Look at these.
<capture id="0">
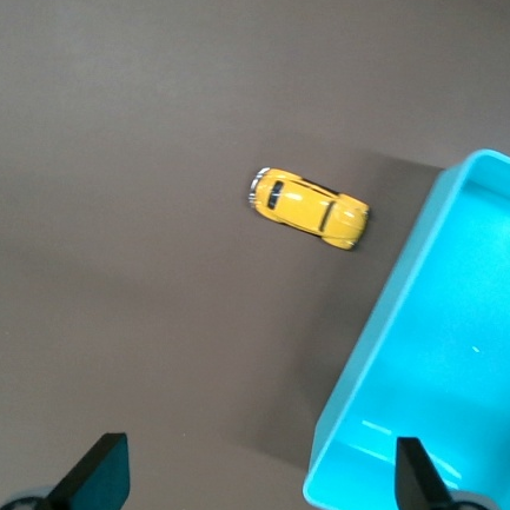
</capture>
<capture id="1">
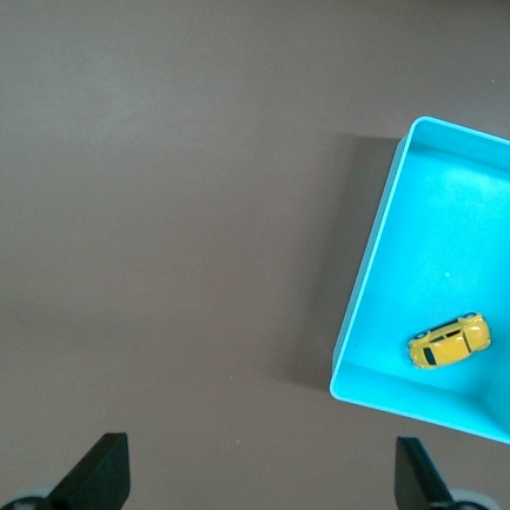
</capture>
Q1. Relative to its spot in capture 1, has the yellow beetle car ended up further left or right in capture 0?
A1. left

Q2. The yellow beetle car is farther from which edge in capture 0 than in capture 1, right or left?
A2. right

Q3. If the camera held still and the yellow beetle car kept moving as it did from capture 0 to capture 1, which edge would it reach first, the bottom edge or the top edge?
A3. the bottom edge

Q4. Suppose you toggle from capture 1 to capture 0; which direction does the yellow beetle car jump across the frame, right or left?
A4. left

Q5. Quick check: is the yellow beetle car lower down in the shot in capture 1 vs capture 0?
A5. yes

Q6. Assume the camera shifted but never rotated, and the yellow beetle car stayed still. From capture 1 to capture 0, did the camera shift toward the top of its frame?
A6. no

